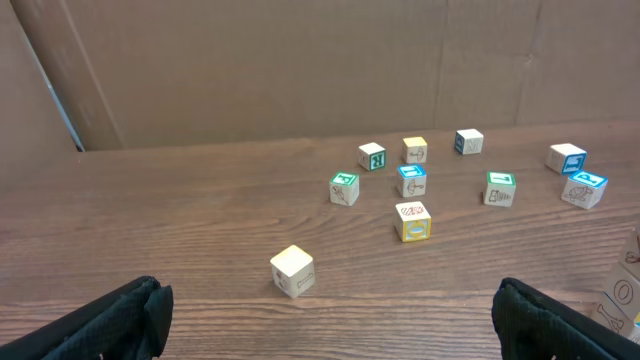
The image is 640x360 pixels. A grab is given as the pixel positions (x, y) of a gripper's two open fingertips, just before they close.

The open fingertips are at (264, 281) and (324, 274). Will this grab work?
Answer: Yes

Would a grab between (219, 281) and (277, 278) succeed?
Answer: No

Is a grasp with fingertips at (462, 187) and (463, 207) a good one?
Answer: No

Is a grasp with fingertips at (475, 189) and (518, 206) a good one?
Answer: Yes

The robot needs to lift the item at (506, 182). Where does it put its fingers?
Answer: [[477, 192], [516, 197]]

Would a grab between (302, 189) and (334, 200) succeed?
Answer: No

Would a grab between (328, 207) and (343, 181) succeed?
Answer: Yes

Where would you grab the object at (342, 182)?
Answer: [[327, 191], [363, 198]]

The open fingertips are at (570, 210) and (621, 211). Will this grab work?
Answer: No

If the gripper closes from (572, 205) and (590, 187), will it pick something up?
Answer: Yes

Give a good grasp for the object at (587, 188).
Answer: [[559, 198], [606, 198]]

